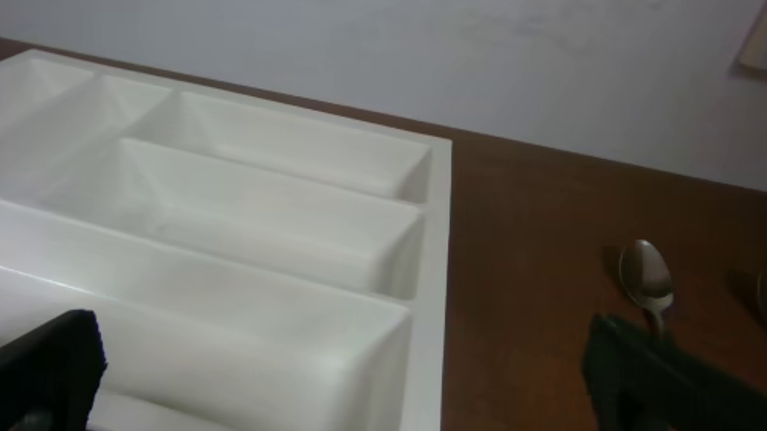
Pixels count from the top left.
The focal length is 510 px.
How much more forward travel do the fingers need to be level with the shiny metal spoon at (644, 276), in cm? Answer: 24.2 centimetres.
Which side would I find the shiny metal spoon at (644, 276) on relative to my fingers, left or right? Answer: Right.
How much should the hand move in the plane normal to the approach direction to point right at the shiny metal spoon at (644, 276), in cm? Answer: Right 23.5 centimetres, down 17.8 centimetres.
